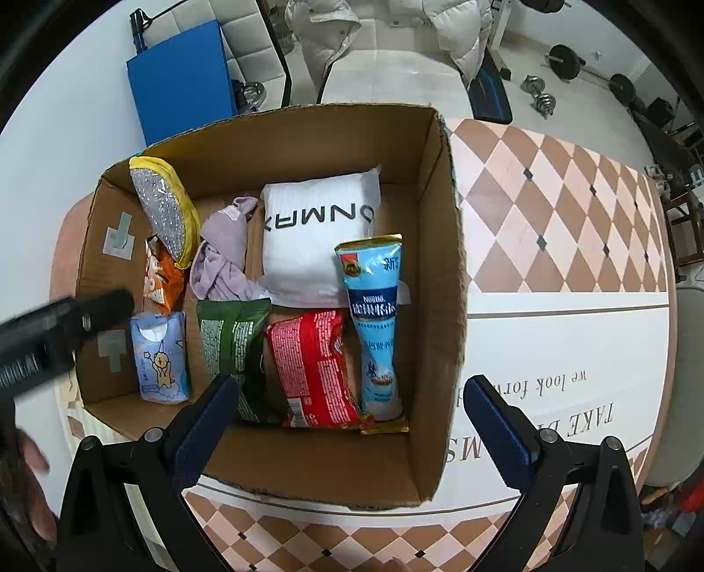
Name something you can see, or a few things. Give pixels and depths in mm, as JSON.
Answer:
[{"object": "crumpled lilac cloth", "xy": [222, 260], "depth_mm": 224}, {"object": "red printed packet", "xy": [313, 365], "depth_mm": 209}, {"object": "white lettered cushion-like pack", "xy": [319, 238], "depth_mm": 192}, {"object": "tall light blue pouch", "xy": [376, 326], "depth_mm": 185}]

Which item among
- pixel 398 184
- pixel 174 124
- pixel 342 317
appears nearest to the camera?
pixel 342 317

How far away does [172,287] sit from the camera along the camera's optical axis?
23.5 cm

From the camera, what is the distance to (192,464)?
6.6 cm

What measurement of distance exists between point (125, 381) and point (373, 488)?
301 mm

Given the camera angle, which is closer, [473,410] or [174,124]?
[473,410]

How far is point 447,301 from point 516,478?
11.0 centimetres

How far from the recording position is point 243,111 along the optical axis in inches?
24.71

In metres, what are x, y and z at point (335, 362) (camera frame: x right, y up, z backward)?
(-0.011, -0.050, -0.210)

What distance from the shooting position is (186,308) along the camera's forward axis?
0.869 feet

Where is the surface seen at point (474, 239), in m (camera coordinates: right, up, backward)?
(0.124, 0.059, -0.247)

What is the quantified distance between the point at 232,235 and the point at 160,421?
0.20m

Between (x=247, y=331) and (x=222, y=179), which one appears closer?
(x=247, y=331)

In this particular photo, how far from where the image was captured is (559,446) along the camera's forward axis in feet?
0.18

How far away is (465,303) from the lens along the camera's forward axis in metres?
0.13

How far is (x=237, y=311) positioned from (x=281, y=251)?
68 millimetres

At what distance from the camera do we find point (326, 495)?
136mm

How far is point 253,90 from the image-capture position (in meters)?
0.64
